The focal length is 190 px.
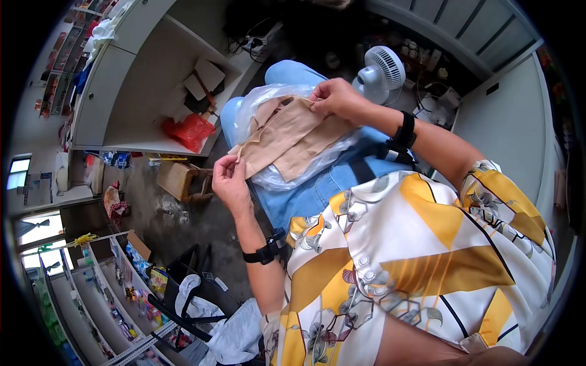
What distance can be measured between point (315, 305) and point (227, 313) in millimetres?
955

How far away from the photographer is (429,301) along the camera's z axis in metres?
0.114

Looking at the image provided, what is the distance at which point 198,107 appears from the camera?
1.081m

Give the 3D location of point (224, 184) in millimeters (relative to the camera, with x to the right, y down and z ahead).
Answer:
(-136, -8, 350)

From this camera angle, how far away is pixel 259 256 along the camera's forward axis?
1.177 feet

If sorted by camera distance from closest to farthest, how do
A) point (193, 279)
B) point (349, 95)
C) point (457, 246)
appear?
point (457, 246)
point (349, 95)
point (193, 279)

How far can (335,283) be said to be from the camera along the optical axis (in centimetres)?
21.4

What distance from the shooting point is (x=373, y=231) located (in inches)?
8.91

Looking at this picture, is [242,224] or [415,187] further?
[242,224]

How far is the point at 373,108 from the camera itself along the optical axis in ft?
0.885

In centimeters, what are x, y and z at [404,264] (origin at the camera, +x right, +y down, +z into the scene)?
(12.3, 8.6, 17.4)

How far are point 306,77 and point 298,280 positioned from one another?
0.420 meters

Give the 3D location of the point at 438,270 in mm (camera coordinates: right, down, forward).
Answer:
(144, 82, 135)

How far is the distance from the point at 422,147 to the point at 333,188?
17.5 centimetres

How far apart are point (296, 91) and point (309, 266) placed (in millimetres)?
315

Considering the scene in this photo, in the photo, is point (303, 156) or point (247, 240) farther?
point (303, 156)

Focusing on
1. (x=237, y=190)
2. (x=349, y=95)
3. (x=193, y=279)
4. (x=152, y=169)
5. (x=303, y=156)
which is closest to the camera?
(x=349, y=95)

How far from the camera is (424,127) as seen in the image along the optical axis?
24.3 cm

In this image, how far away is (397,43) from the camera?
2.709ft

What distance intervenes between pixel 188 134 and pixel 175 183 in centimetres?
30.8

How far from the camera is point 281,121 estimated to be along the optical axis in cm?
38.2

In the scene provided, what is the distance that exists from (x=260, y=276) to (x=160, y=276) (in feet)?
6.199

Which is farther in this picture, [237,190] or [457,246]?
[237,190]
